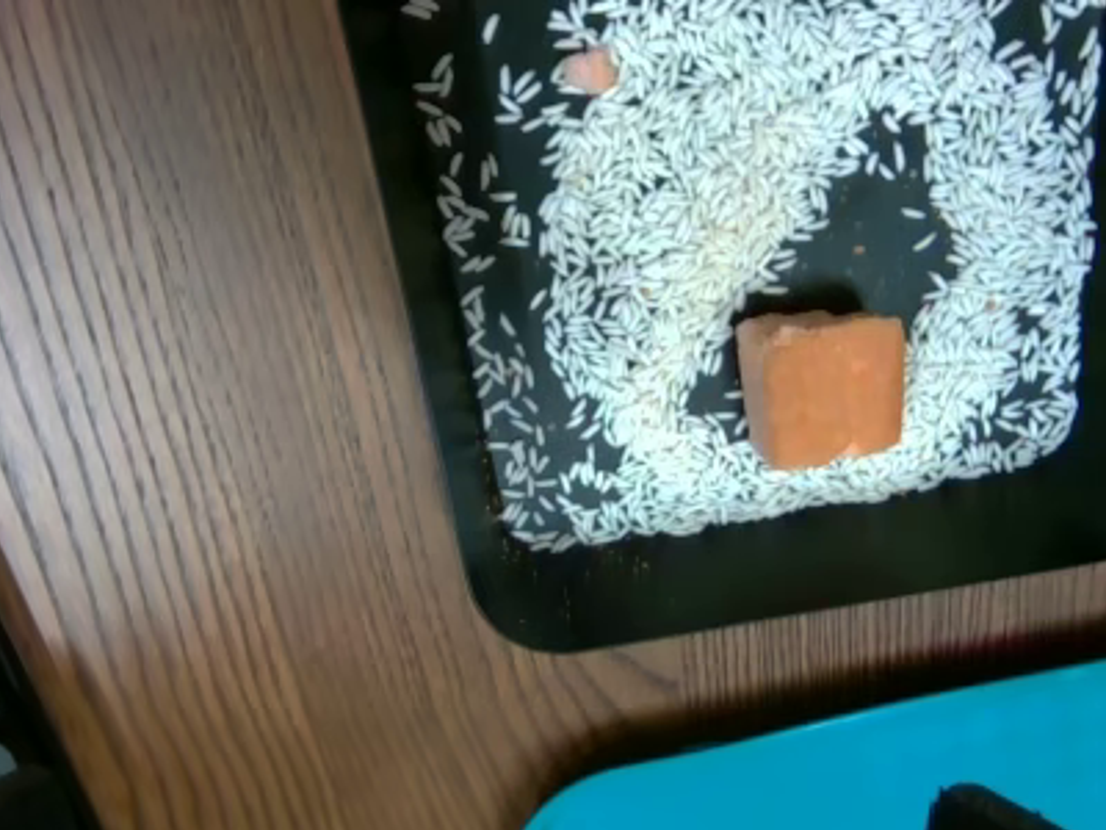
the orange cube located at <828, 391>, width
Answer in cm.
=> 3.9 centimetres
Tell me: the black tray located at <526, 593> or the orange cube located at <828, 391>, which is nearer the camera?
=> The orange cube
